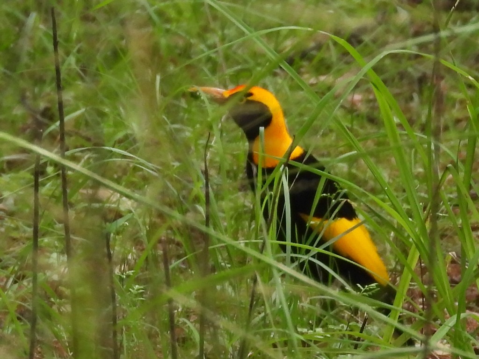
> How far into the scene is the regent bowerbird, counting from the camera?
approx. 70.1 cm
